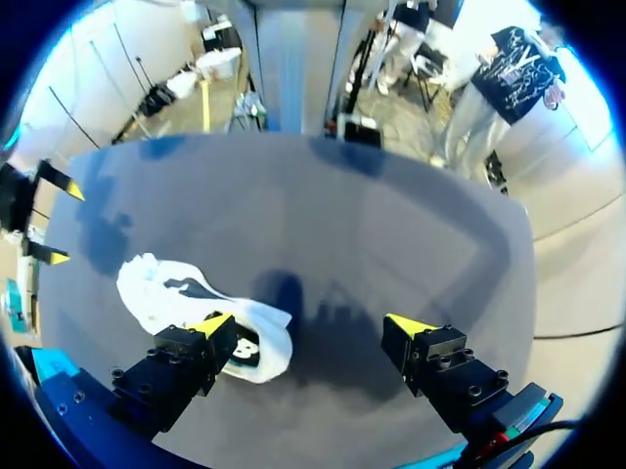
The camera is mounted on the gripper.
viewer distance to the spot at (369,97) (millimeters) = 1522
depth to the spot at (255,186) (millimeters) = 324
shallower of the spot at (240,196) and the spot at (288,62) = spot at (240,196)
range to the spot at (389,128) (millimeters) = 1405
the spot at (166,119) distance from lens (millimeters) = 1345
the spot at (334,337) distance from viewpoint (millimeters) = 268
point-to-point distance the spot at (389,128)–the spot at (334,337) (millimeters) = 1646
